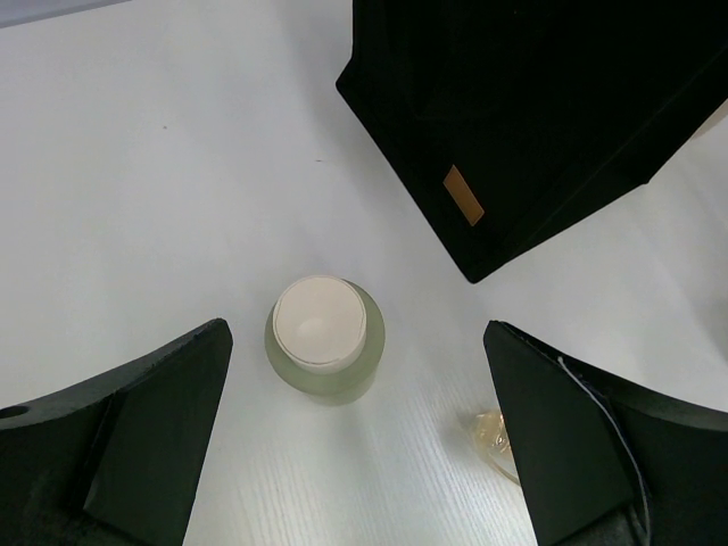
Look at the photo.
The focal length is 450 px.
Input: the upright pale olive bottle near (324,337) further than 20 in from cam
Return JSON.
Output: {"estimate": false}
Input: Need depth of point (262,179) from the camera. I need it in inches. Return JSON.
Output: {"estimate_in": 16.7}
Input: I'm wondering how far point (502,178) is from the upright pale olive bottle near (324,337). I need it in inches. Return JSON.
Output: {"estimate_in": 7.4}
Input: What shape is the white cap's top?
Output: Round
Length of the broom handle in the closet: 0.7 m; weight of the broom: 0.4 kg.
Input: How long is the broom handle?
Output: The broom handle is 0.7 m long.
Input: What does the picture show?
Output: A pale green bottle with a white cap stands on a white table between two dark gripper fingers, near a large black object.
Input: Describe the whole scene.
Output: A white tabletop is seen from above, with dark gripper fingers reaching in from both sides. Between them stands a pale green container with an off-white cap, and a large black object with a small tan patch is at the upper right. A shiny, clear yellowish item is partly hidden behind the right finger.
